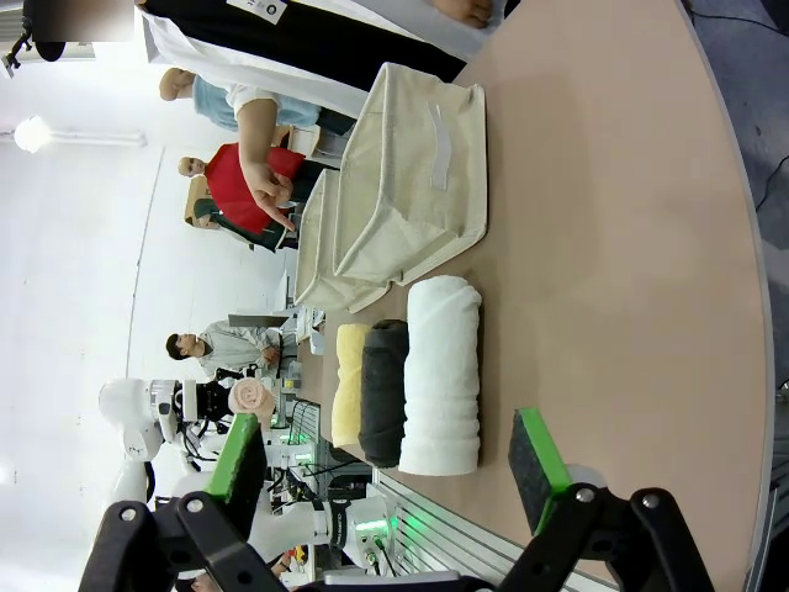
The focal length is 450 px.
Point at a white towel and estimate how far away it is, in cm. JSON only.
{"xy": [441, 370], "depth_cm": 44.5}
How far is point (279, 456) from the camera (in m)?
2.21
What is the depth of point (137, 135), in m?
4.04
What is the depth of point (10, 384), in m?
3.25
